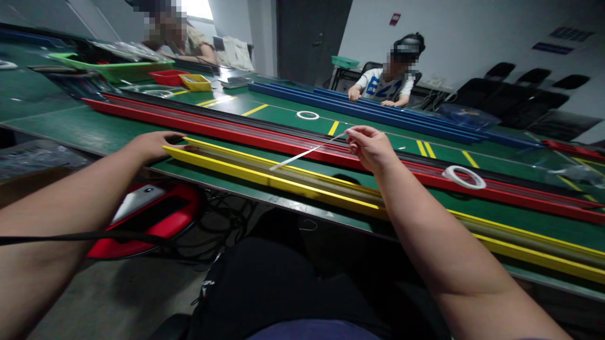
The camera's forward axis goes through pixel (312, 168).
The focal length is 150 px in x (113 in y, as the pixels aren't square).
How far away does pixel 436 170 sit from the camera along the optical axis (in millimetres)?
482

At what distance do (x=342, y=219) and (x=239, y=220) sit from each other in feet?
2.901

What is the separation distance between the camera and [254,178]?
0.342 meters

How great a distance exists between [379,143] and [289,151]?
25.2 centimetres

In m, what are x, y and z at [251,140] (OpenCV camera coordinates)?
(-0.185, -0.112, 0.441)

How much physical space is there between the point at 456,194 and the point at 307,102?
830 millimetres

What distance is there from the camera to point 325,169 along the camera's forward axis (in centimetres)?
43.7

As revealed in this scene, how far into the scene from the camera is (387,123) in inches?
29.72

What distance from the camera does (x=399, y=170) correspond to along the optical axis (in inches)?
10.61

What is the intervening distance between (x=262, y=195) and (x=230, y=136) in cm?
27.1

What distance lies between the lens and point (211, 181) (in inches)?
14.05

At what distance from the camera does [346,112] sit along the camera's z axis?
2.525 ft

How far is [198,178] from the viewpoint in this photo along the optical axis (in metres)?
0.361

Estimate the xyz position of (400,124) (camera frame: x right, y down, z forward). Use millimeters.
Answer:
(452, -303, 752)

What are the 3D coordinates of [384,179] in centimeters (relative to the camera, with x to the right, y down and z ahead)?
(13.6, 2.6, 27.9)

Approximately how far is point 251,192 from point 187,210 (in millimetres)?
286

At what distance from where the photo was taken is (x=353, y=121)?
0.808m

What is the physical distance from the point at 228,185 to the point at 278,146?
0.636 feet
